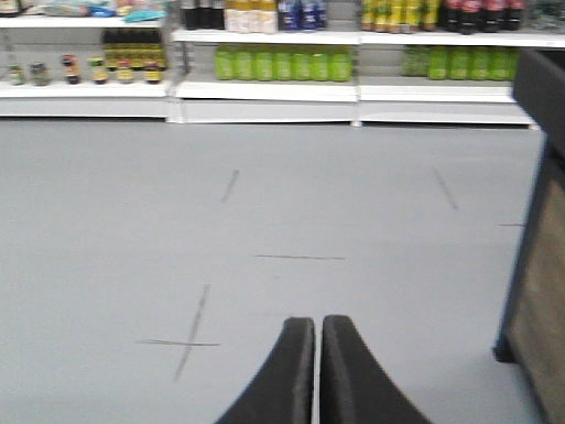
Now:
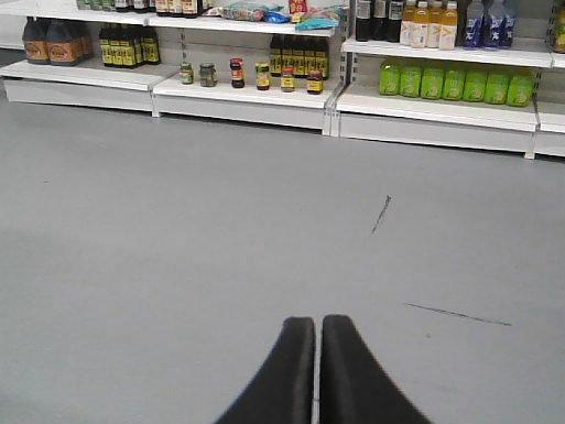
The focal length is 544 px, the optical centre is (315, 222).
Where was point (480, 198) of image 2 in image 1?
[316, 163]
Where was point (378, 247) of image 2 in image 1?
[228, 214]
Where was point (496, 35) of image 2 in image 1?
[311, 18]
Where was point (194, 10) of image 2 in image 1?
[14, 9]
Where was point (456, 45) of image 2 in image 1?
[278, 29]
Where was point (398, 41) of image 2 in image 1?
[225, 28]
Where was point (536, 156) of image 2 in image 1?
[362, 124]
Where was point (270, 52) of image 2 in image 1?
[103, 47]
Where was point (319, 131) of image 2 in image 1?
[164, 119]
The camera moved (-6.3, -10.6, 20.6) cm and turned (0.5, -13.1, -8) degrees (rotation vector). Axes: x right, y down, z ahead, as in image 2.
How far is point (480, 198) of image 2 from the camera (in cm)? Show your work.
In image 1: (316, 163)
Lens distortion: small
Without the rotation = (316, 163) rotated by (-0.5, 13.1, 8) degrees = (450, 176)
Shift in x = 450 - 480 = -30 px
Pixels from centre = 450 - 315 = 135 px
Depth = (focal length * move right - pixels from centre * move ahead) / shift = (544 * (-6.3) - 135 * 20.6) / (-30) = (-3427.2 - 2781) / (-30) = -6208.2 / (-30) = 206.9 cm
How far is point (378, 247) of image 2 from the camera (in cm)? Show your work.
In image 1: (228, 214)
Lens distortion: small
Without the rotation = (228, 214) rotated by (-0.5, 13.1, 8) degrees = (354, 216)
Shift in y = 216 - 247 = -31 px
Pixels from centre = 216 - 222 = -6 px
Depth = (focal length * move down - pixels from centre * move ahead) / shift = (544 * (-10.6) - (-6) * 20.6) / (-31) = (-5766.4 - (-123.6)) / (-31) = -5642.8 / (-31) = 182.0 cm
